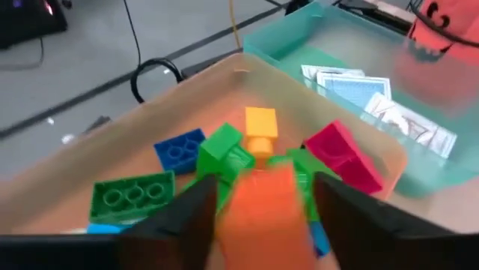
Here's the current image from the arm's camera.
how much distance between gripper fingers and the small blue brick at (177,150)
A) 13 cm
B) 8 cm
A
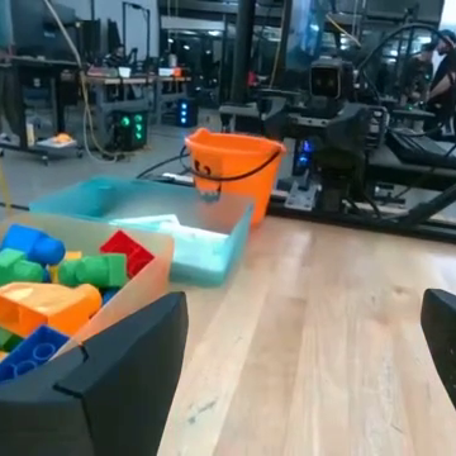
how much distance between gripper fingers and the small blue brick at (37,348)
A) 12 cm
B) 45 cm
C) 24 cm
C
